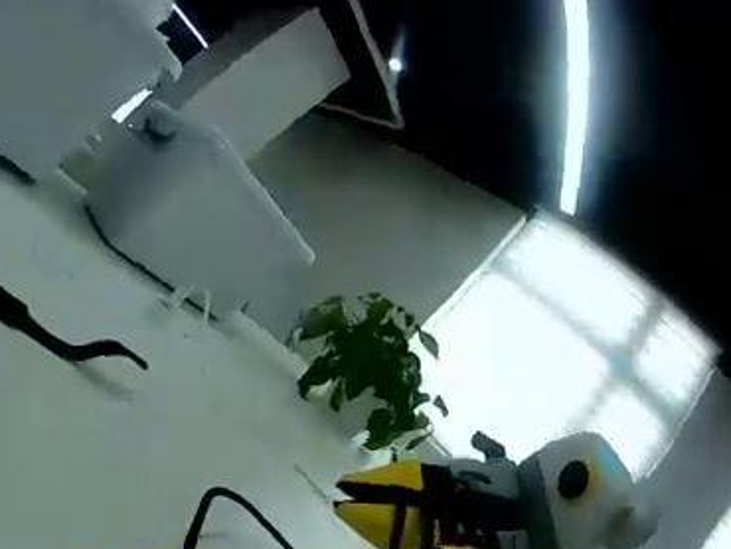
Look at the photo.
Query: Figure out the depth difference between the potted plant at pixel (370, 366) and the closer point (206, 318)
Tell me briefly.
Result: 0.234 m more distance.
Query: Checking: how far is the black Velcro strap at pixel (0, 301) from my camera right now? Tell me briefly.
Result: It's about 0.192 m away.
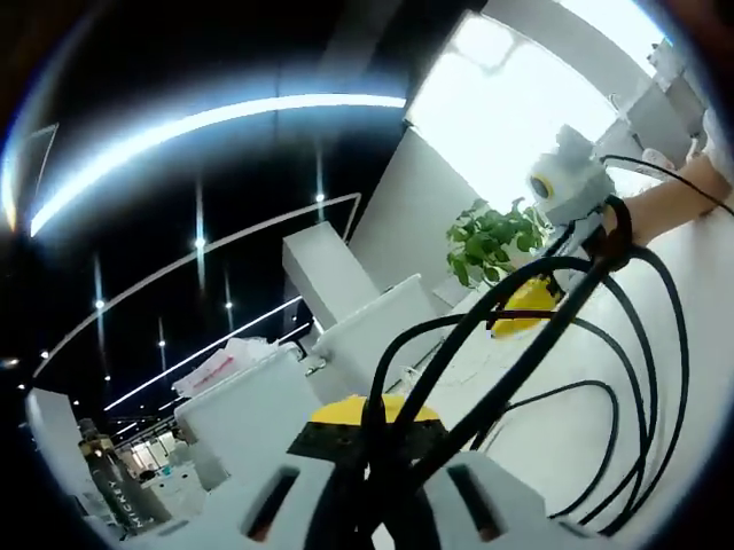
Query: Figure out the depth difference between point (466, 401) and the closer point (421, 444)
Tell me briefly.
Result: 0.242 m more distance.
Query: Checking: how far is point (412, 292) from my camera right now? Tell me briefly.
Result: It's about 0.800 m away.
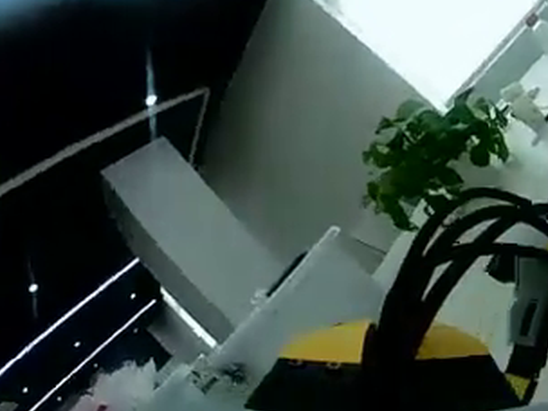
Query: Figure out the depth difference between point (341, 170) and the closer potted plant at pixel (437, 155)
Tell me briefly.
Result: 2.426 m more distance.
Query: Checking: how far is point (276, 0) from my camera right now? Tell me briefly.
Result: It's about 2.847 m away.
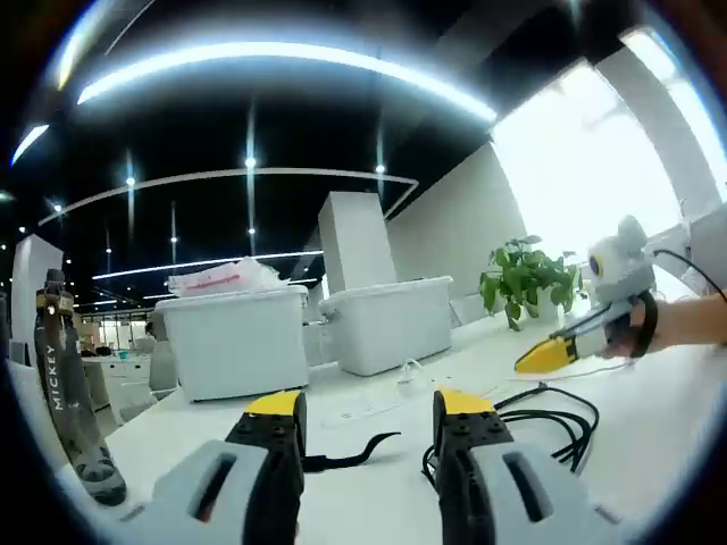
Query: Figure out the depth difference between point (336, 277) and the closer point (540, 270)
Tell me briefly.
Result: 2.436 m more distance.
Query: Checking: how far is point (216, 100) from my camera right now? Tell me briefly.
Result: It's about 1.438 m away.
